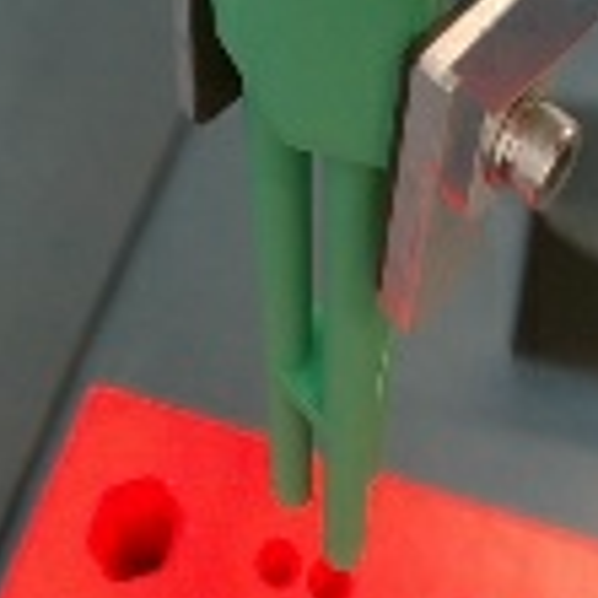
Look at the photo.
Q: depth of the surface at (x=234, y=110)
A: 20.4 inches
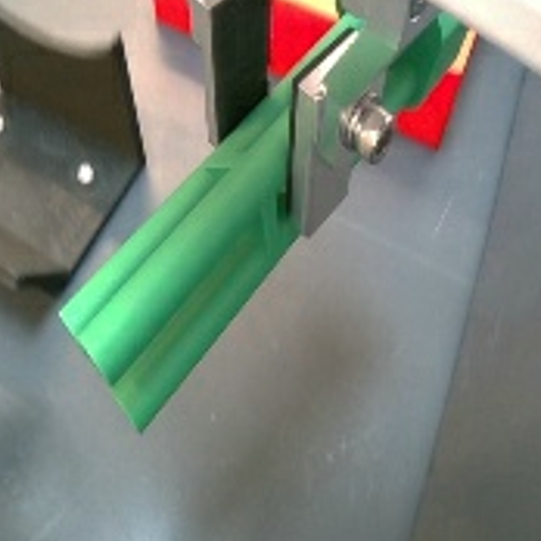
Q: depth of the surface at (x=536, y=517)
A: 7.2 inches
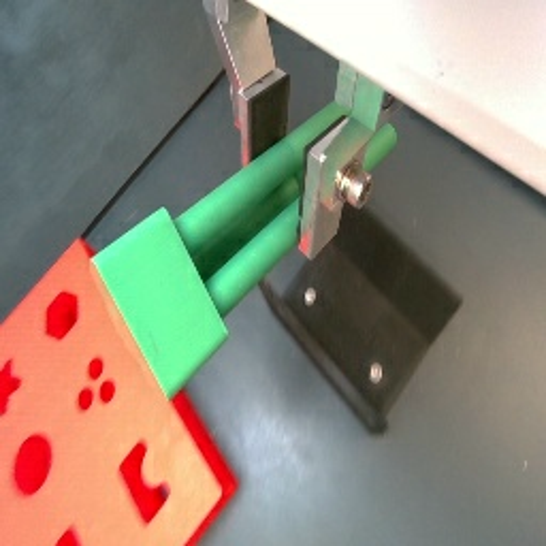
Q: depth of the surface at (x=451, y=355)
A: 11.2 inches
